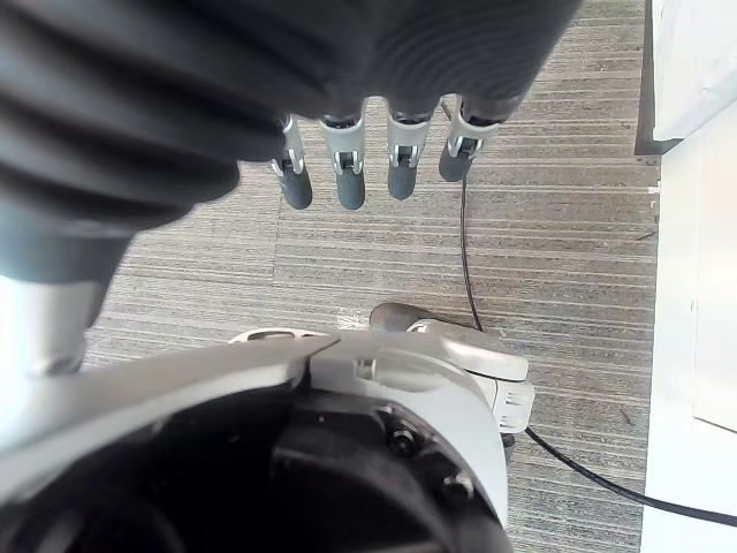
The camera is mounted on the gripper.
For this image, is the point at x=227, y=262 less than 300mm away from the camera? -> nope
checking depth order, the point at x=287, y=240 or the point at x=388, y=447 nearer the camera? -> point at x=388, y=447
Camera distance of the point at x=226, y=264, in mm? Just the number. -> 708
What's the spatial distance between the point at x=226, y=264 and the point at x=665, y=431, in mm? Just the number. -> 773
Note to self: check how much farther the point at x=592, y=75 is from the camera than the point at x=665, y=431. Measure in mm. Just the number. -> 115
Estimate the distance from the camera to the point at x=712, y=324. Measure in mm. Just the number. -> 403
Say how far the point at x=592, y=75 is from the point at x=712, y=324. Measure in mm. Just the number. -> 455
